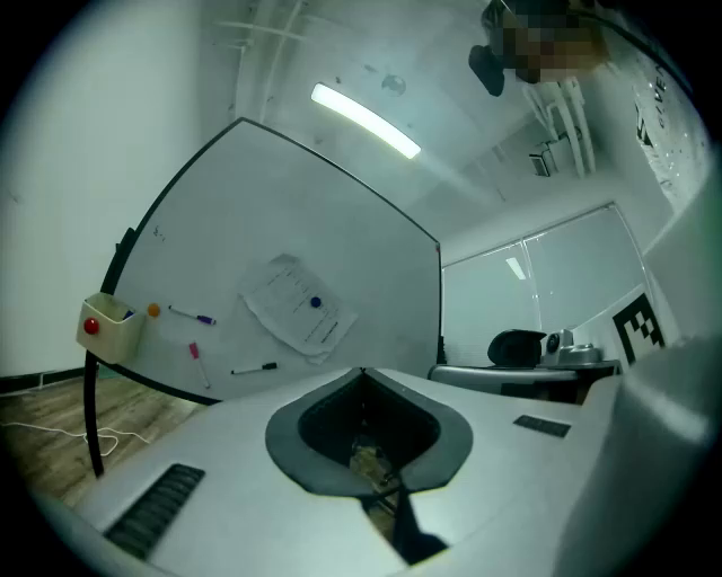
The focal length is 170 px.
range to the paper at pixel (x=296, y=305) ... 47.9cm
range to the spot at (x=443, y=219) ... 232.9cm
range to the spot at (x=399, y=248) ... 80.7cm
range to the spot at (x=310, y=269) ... 52.6cm
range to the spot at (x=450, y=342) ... 212.2cm
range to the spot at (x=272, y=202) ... 48.3cm
